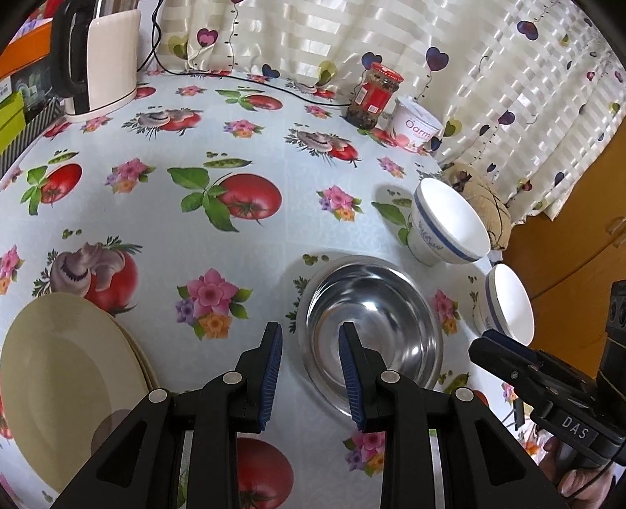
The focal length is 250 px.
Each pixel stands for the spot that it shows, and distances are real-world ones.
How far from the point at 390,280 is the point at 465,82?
511mm

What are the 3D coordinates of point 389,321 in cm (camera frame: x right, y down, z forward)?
(6.7, 5.9, 20.8)

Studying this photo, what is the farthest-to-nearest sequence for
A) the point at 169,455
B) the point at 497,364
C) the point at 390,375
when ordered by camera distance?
the point at 497,364
the point at 390,375
the point at 169,455

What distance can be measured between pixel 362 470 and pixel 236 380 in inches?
6.27

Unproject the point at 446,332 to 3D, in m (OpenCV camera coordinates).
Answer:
(0.149, 0.085, 0.239)

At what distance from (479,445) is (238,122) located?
1.295 ft

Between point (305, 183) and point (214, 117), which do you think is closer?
point (305, 183)

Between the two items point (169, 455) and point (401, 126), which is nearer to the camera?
point (169, 455)

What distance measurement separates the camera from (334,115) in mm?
436

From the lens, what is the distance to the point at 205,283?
0.595 feet

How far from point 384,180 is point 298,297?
0.786ft

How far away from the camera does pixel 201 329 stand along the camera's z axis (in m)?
0.162

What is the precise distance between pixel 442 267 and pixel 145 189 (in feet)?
1.170

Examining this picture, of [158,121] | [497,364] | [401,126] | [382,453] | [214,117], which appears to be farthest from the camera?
[401,126]

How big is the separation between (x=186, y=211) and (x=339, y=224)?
6.17 inches

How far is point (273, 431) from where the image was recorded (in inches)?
5.52

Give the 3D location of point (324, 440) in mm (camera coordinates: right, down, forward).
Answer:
(9, 136, 147)

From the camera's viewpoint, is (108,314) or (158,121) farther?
(158,121)

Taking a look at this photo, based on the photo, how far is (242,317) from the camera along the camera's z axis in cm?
17.8

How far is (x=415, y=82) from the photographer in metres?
0.462

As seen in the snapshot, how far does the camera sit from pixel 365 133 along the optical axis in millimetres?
432

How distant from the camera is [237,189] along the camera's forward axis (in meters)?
0.244

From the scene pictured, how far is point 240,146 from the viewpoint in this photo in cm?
28.3
